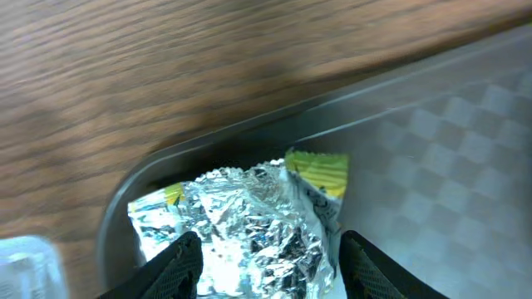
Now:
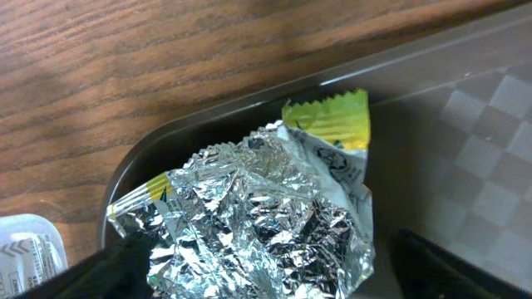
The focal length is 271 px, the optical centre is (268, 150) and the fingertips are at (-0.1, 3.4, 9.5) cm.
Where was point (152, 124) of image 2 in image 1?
[143, 152]
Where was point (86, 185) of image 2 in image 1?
[81, 208]
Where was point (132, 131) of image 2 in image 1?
[124, 159]
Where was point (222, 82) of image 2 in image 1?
[202, 116]
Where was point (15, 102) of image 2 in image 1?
[14, 136]
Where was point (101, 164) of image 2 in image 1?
[96, 188]
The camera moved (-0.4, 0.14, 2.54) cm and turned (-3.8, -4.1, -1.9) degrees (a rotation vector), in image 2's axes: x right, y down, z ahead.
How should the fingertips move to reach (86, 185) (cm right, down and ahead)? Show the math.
Same point in image 1: (81, 208)
Lens distortion: small
Without the rotation = (81, 208) rotated by (3.8, 4.1, 1.9) degrees = (109, 182)
Parallax in x = 109 - 86 = 23 px
Pixels from centre = 109 - 268 = -159 px
Depth = (focal length · move right - pixels from centre · move ahead) / parallax = (271 · (-0.4) - (-159) · 2.54) / 23 = (-108.4 - (-403.86)) / 23 = 295.46 / 23 = 12.8 cm
Right of the camera = (x - centre x) · depth / focal length = (86 - 268) · 12.8 / 271 = -8.6 cm
Down from the camera = (y - centre y) · depth / focal length = (185 - 150) · 12.8 / 271 = 1.7 cm
From the fingertips = (right, down, depth) - fingertips = (-8.6, 1.7, 12.8) - (-0.1, 3.4, 9.5) = (-8.5, -1.7, 3.3) cm
Between the fingers? no
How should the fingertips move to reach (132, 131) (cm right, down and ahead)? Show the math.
Same point in image 1: (124, 159)
Lens distortion: small
Without the rotation = (124, 159) rotated by (3.8, 4.1, 1.9) degrees = (148, 137)
Parallax in x = 148 - 132 = 16 px
Pixels from centre = 148 - 268 = -120 px
Depth = (focal length · move right - pixels from centre · move ahead) / parallax = (271 · (-0.4) - (-120) · 2.54) / 16 = (-108.4 - (-304.8)) / 16 = 196.4 / 16 = 12.3 cm
Right of the camera = (x - centre x) · depth / focal length = (132 - 268) · 12.3 / 271 = -6.2 cm
Down from the camera = (y - centre y) · depth / focal length = (131 - 150) · 12.3 / 271 = -0.9 cm
From the fingertips = (right, down, depth) - fingertips = (-6.2, -0.9, 12.3) - (-0.1, 3.4, 9.5) = (-6.1, -4.3, 2.8) cm
Between the fingers? no
